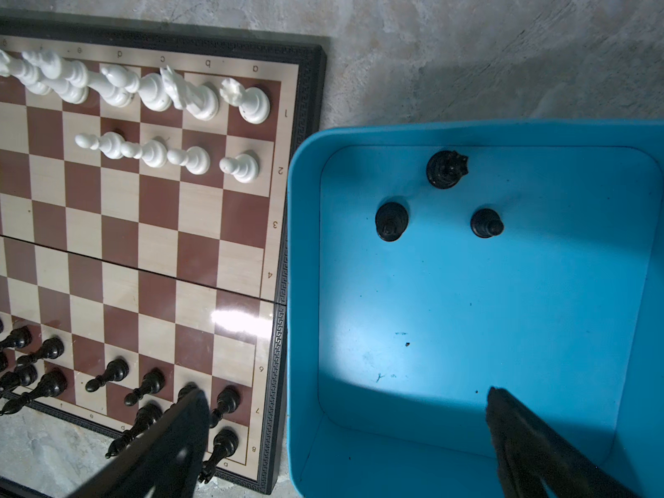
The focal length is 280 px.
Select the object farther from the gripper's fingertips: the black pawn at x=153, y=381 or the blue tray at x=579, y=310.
The black pawn.
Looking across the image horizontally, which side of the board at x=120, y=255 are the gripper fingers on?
Right.
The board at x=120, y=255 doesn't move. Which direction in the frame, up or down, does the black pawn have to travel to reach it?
Up.
